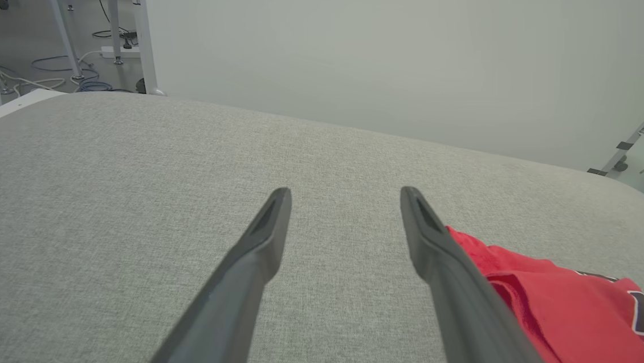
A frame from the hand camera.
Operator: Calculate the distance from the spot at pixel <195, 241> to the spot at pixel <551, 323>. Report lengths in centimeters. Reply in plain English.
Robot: Somewhere around 25.2 cm.
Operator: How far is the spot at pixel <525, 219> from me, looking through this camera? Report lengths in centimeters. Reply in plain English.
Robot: 31.3 cm, roughly.
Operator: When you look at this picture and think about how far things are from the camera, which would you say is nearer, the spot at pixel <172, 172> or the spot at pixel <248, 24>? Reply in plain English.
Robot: The spot at pixel <172, 172> is closer to the camera.
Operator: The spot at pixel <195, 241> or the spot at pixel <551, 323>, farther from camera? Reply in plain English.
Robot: The spot at pixel <195, 241> is further away.
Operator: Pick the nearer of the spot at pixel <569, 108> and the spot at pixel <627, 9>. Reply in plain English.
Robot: That's the spot at pixel <627, 9>.
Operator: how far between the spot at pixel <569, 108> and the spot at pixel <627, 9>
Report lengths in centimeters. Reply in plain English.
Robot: Roughly 21.3 cm in a straight line.
